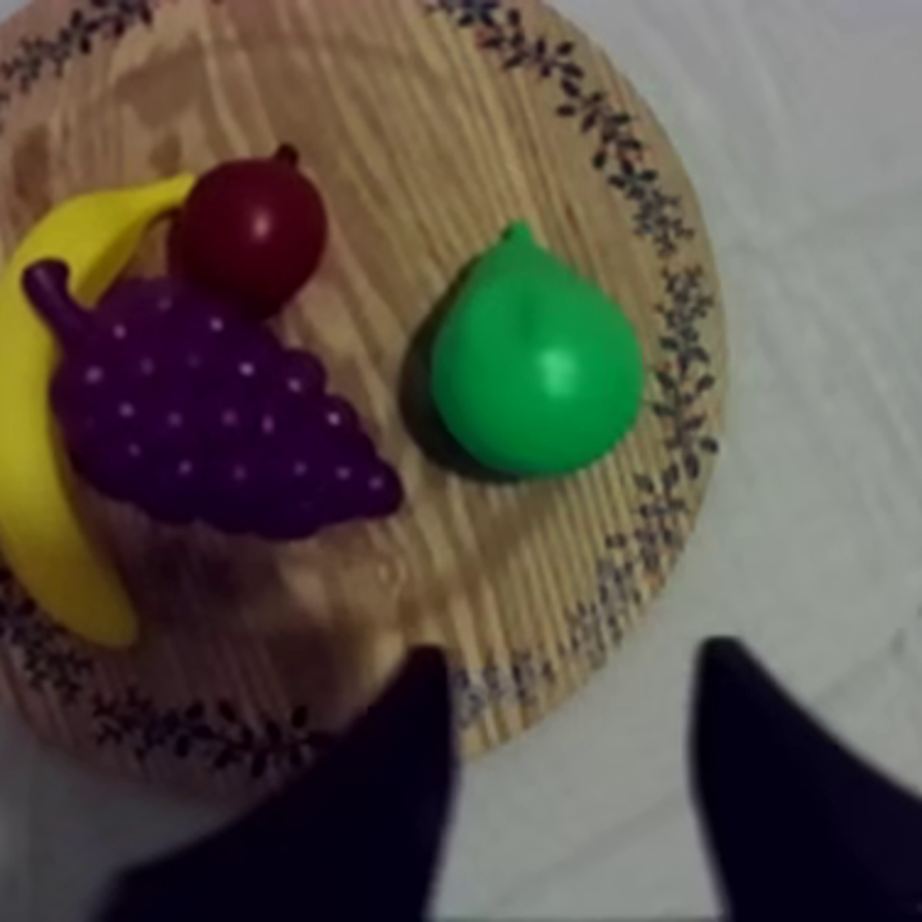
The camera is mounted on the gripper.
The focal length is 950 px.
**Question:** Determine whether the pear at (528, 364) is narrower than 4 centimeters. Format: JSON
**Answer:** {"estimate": false}

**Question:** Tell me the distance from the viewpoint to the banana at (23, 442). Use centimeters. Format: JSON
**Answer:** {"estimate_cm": 25.3}

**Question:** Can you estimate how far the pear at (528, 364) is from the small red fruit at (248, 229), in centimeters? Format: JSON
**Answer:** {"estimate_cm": 9.7}

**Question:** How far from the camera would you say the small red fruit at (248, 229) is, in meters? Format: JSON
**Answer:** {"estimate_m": 0.275}

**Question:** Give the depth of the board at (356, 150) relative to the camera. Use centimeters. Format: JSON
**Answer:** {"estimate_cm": 33.7}

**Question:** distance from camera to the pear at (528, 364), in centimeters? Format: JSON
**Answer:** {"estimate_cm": 28.5}

